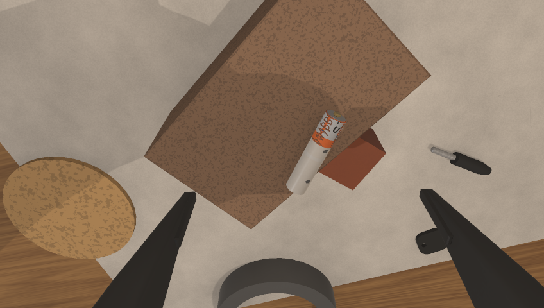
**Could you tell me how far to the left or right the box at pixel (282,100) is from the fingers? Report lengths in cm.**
left 1.1

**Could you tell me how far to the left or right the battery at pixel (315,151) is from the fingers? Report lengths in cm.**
right 0.5

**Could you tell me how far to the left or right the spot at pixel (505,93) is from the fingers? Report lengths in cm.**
right 12.8

